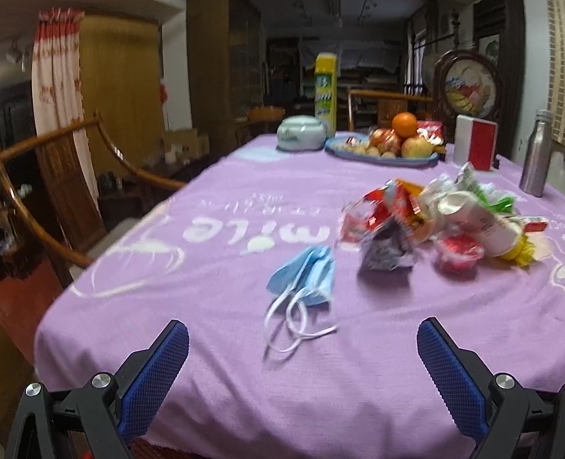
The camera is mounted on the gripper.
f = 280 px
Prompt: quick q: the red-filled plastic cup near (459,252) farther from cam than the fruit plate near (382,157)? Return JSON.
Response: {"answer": false}

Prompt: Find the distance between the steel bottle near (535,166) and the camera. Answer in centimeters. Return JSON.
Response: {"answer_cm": 45.1}

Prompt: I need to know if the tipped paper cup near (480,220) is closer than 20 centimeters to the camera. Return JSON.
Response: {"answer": false}

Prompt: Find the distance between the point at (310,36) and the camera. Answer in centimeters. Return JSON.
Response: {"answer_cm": 443.0}

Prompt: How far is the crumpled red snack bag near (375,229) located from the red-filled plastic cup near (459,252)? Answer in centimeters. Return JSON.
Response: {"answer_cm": 10.0}

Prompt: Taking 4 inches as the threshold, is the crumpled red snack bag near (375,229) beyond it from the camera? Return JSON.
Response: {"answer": true}

